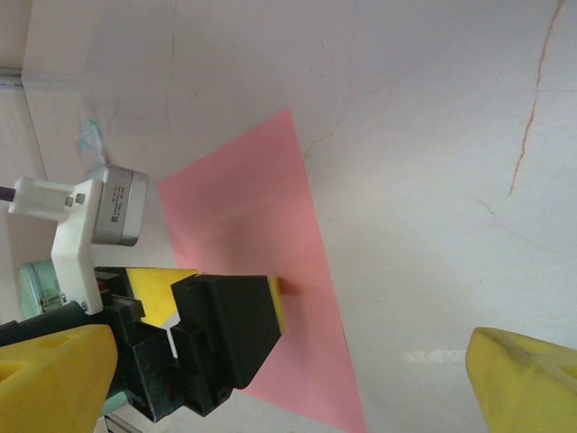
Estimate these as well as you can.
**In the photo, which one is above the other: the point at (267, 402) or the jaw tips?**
The jaw tips.

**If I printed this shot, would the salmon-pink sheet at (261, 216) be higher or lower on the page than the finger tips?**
Higher.

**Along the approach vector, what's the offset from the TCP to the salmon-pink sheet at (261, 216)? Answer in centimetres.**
14.2 centimetres forward.

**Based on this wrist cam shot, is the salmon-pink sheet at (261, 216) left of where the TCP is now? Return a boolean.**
true

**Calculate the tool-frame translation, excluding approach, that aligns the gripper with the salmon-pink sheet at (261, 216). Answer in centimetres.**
1.9 centimetres left, 3.4 centimetres down.

